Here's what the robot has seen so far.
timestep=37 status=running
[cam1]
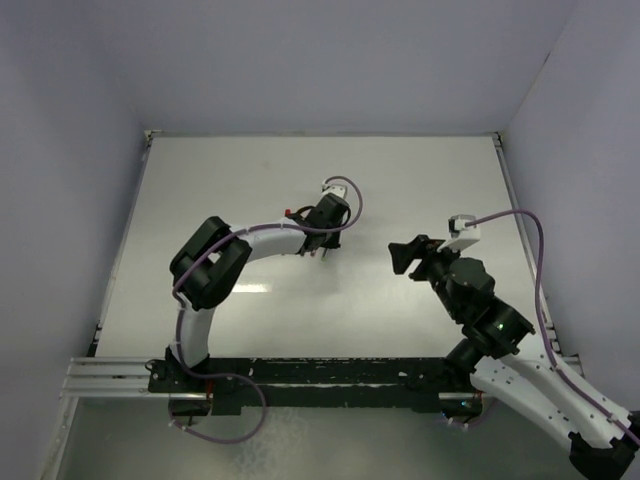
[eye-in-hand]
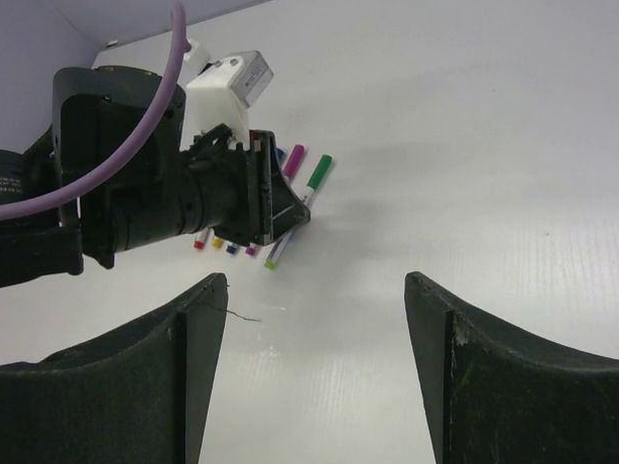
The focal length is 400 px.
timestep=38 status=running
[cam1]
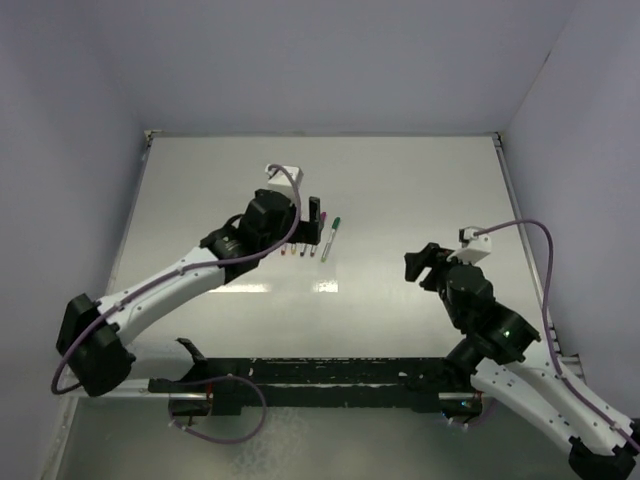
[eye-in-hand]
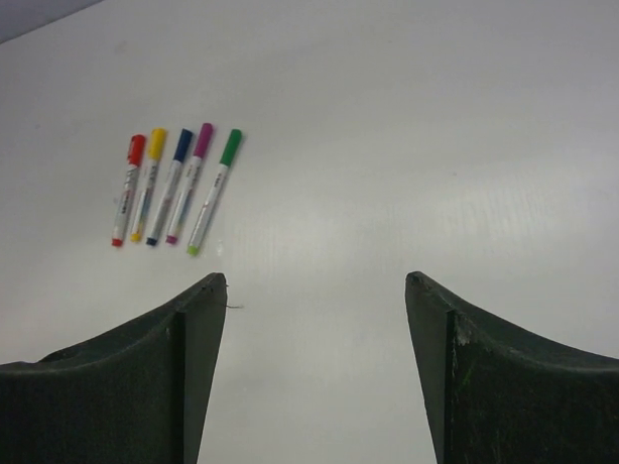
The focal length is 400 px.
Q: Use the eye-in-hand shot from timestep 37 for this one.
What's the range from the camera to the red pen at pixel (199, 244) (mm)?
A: 480 millimetres
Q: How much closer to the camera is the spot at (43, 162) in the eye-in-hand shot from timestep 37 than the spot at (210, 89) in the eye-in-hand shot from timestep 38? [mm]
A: 230 millimetres
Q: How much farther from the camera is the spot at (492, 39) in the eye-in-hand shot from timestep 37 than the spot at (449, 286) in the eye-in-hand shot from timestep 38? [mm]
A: 115 millimetres
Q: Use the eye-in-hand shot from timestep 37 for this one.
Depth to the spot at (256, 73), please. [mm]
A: 306 millimetres
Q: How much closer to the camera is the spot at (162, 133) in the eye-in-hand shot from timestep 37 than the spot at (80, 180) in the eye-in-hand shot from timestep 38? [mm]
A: 287 millimetres
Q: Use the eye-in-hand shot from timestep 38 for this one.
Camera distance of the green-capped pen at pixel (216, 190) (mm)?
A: 422 millimetres
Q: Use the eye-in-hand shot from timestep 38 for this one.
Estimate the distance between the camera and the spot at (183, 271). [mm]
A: 408 millimetres
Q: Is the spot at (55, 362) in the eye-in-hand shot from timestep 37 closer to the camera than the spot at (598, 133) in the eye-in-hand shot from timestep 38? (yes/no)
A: Yes
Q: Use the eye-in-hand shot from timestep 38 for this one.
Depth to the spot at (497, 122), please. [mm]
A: 330 millimetres
